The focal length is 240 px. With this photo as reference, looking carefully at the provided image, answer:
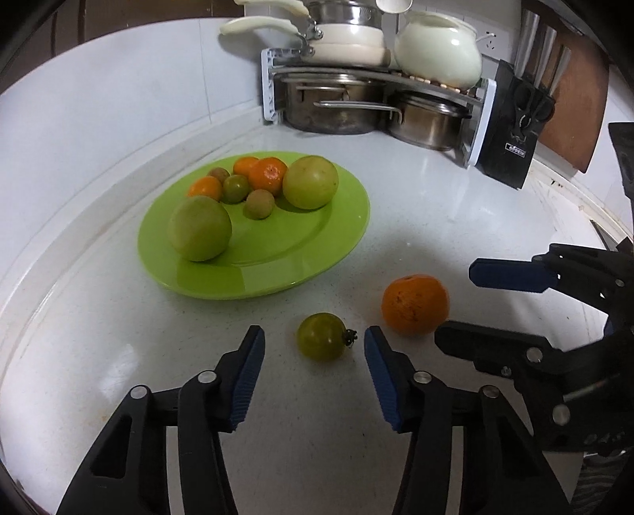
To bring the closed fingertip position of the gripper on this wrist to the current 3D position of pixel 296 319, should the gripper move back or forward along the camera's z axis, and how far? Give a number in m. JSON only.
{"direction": "forward", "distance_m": 0.027}

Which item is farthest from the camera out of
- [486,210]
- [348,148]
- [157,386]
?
[348,148]

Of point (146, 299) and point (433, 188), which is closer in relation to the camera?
point (146, 299)

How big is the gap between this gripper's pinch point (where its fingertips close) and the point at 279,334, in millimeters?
30

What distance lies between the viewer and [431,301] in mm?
127

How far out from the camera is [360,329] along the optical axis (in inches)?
5.98

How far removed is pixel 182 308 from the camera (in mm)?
159

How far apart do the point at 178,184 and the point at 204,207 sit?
12.5 cm

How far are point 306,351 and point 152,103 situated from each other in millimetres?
360

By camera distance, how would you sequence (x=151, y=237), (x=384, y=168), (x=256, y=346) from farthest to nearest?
(x=384, y=168)
(x=151, y=237)
(x=256, y=346)

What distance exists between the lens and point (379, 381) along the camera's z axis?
0.294 ft

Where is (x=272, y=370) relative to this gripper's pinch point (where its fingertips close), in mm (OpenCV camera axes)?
(-24, 25, 3)

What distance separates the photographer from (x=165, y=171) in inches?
11.21

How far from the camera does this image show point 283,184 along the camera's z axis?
0.205m

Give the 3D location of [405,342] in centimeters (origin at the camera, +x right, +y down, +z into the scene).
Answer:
(5.8, 4.7, 14.4)

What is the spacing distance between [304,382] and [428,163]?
36.0 cm

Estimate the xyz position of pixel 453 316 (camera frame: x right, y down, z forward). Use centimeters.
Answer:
(10.2, 3.5, 15.6)

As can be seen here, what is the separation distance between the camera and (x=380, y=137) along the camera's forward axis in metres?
0.404

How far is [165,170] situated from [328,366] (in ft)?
1.095

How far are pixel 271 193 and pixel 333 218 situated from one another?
6.1 centimetres

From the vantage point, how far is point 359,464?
9.7 centimetres

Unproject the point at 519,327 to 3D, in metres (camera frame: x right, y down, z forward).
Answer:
(0.171, 0.049, 0.145)

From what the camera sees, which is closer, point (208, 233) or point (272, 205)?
point (208, 233)

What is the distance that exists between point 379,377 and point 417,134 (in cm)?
43.2

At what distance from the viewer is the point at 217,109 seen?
33.4 cm

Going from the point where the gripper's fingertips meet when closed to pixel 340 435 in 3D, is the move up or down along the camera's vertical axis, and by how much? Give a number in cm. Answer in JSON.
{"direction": "down", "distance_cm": 5.5}

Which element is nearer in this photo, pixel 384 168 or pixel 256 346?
pixel 256 346
